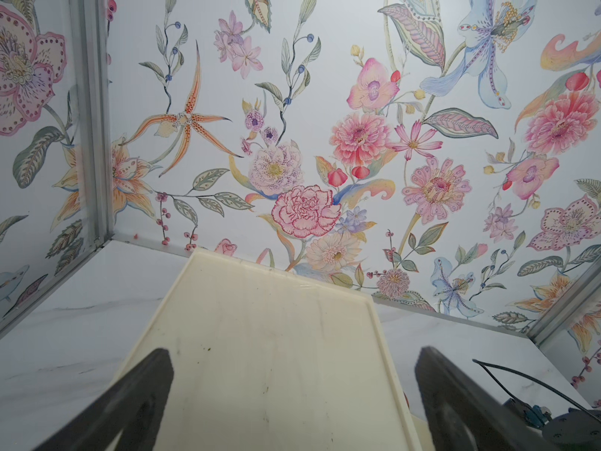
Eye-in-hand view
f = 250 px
Input: How far from the camera would you say the spot at pixel <355, 370> is? (in cm) Reply in plain English.
Output: Its depth is about 20.3 centimeters.
Input: For the spot at pixel <187, 45> and the spot at pixel <258, 368>, which is farther from the camera? Reply in plain English.
Output: That would be the spot at pixel <187, 45>.
Input: From the camera's point of view, which is nearer: the spot at pixel <322, 360> or the spot at pixel <287, 74>? Reply in plain English.
Output: The spot at pixel <322, 360>, by the look of it.
Input: Compute the depth of the spot at pixel <449, 340> in camera coordinates. (in cm) Reply in plain English.
Output: It's 60.8 centimeters away.
